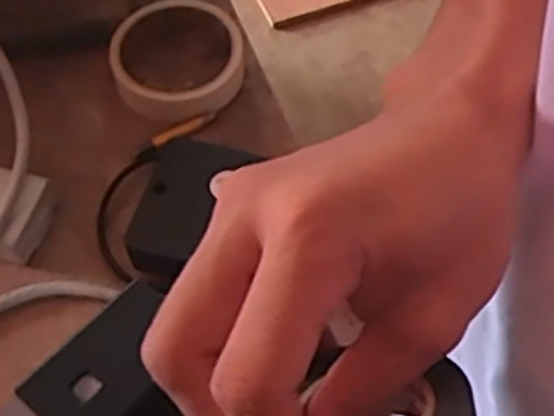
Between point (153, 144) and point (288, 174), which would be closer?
point (288, 174)

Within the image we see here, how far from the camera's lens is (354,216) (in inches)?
8.82

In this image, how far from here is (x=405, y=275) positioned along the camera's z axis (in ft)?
0.767

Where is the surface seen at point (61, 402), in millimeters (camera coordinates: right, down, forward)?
(-103, 92, 407)

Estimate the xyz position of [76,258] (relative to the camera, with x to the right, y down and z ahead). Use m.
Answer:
(-0.120, 0.029, 0.504)

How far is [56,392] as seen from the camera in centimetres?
41.0

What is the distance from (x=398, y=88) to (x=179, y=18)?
32.4 cm

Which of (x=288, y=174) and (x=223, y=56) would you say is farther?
(x=223, y=56)

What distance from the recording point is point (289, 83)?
5.314ft

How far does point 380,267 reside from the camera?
0.228 m

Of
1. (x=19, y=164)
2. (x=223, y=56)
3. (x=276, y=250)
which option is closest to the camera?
(x=276, y=250)

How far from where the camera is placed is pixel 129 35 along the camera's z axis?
1.879 feet

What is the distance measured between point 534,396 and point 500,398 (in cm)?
1.6

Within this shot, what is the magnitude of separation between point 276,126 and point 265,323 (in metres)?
0.357

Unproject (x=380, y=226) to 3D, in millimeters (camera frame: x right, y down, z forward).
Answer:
(29, 5, 227)

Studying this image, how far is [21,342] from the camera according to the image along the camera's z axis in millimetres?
484

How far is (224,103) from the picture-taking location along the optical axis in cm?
56.2

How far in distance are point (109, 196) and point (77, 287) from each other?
6.1 cm

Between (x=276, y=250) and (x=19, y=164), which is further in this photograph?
(x=19, y=164)

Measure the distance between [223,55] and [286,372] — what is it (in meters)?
0.404

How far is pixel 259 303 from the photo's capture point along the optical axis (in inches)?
8.51

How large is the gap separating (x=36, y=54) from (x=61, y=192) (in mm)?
121

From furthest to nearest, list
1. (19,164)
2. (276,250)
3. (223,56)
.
1. (223,56)
2. (19,164)
3. (276,250)
